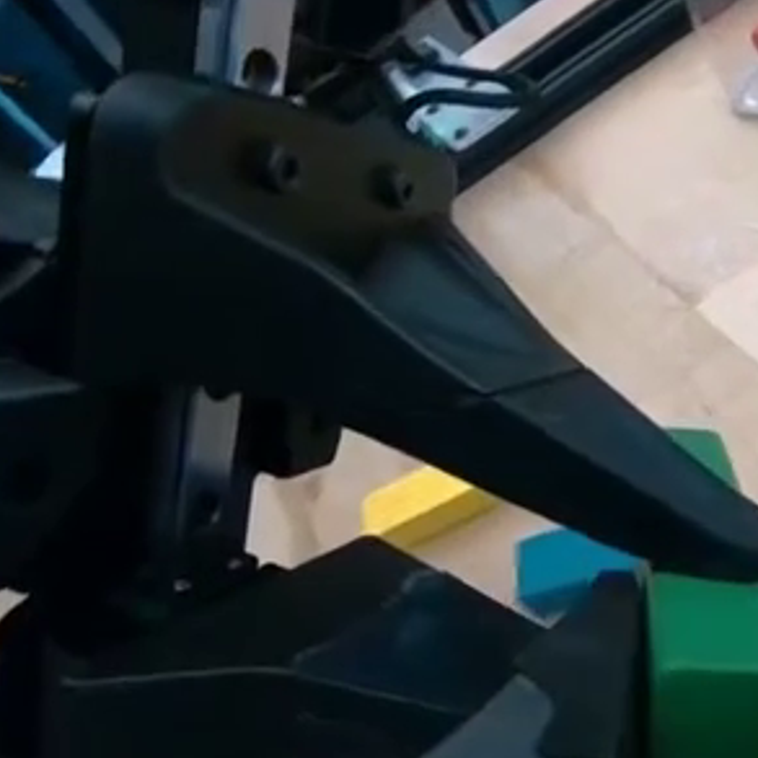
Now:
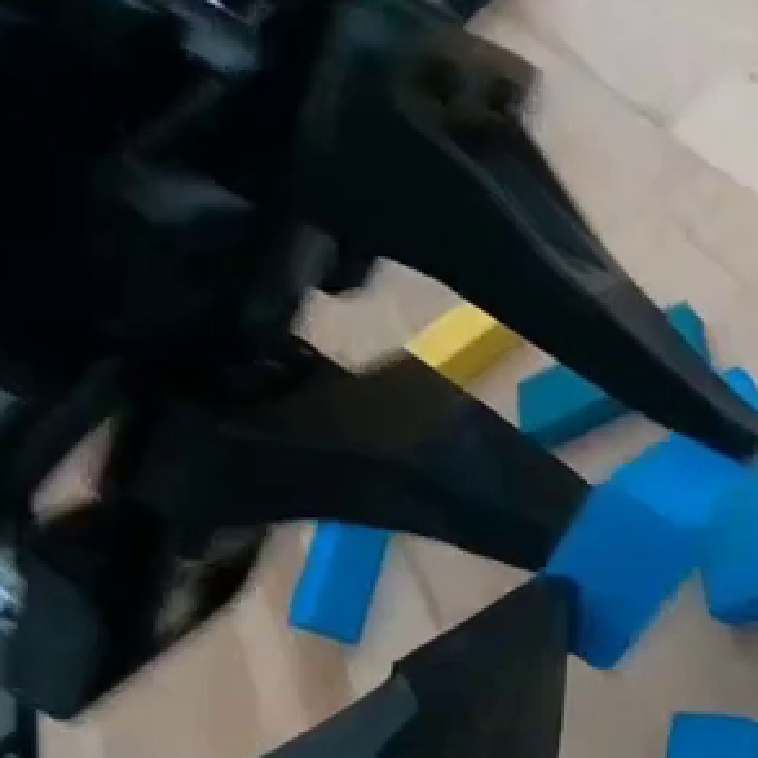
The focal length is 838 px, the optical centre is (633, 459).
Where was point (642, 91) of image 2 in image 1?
[670, 265]
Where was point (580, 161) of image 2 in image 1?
[600, 322]
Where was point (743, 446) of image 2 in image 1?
moved
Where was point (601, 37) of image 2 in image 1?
[630, 207]
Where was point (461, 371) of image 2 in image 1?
[453, 517]
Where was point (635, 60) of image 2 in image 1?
[664, 234]
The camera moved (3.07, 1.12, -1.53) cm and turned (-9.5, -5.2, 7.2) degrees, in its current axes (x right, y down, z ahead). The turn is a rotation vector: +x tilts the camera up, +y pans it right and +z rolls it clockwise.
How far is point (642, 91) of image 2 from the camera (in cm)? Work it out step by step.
Same point in image 1: (670, 265)
Lens distortion: small
Without the rotation = (670, 265) rotated by (9.5, 5.2, -7.2) degrees = (716, 101)
Parallax in x = 716 - 642 = 74 px
Pixels from centre = 716 - 633 = 83 px
Depth = (focal length · move right - pixels from centre · move ahead) / parallax = (838 · 3.07 - 83 · (-1.53)) / 74 = (2572.66 - (-126.99)) / 74 = 2699.65 / 74 = 36.5 cm
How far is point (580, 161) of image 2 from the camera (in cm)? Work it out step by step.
Same point in image 1: (600, 322)
Lens distortion: small
Without the rotation = (600, 322) rotated by (9.5, 5.2, -7.2) degrees = (650, 175)
Parallax in x = 650 - 580 = 70 px
Pixels from centre = 650 - 633 = 17 px
Depth = (focal length · move right - pixels from centre · move ahead) / parallax = (838 · 3.07 - 17 · (-1.53)) / 70 = (2572.66 - (-26.01)) / 70 = 2598.67 / 70 = 37.1 cm
